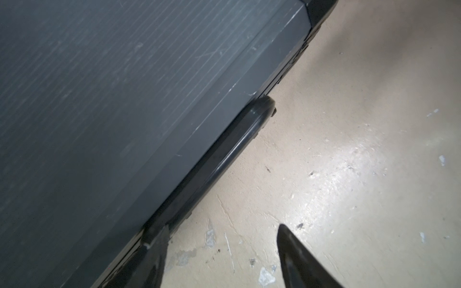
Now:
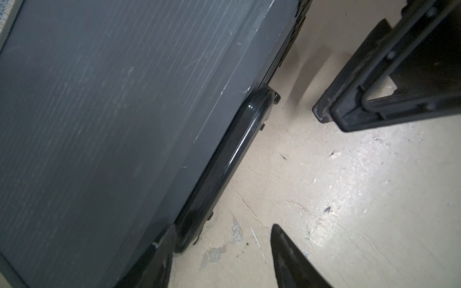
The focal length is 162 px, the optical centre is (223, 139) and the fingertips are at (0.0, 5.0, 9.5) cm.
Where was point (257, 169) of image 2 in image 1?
[241, 176]
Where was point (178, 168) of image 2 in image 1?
[171, 155]
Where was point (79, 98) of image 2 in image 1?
[73, 60]
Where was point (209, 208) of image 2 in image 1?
[194, 203]
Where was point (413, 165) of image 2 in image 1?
[376, 196]
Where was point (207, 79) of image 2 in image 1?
[218, 74]
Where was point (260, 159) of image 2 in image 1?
[246, 166]
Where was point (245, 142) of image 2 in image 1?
[242, 143]
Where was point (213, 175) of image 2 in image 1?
[205, 170]
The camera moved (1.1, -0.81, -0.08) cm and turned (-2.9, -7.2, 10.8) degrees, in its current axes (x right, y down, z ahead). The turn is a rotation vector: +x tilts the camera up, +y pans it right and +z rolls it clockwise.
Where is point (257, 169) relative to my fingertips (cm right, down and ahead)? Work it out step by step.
Match in image 1: (241, 176)
Lens distortion: small, but non-square pixels can throw off triangulation
Depth by eye ≈ 18.5 cm
Right of the camera ≈ 4.0 cm
Down from the camera ≈ 3.2 cm
From the fingertips = (right, down, depth) - fingertips = (4.0, 3.2, 18.5) - (0.0, 5.0, 9.5) = (4.0, -1.8, 9.0) cm
Between the fingers? no
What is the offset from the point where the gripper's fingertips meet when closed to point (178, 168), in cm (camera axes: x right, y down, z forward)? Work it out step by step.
Match in image 1: (171, 155)
Lens distortion: small
Corrected for the turn = (171, 155) rotated by (2.9, 7.2, -10.8) degrees = (196, 154)
Parallax in x = 196 - 178 = 18 px
Pixels from centre = 196 - 223 = -27 px
Depth = (focal length · move right - pixels from centre · move ahead) / parallax = (162 · 1.1 - (-27) · (-0.08)) / 18 = (178.2 - 2.16) / 18 = 176.04 / 18 = 9.8 cm
Right of the camera ≈ -2.7 cm
Down from the camera ≈ 1.6 cm
From the fingertips = (right, down, depth) - fingertips = (-2.7, 1.6, 9.8) - (0.0, 5.0, 9.5) = (-2.7, -3.4, 0.3) cm
Between the fingers? no
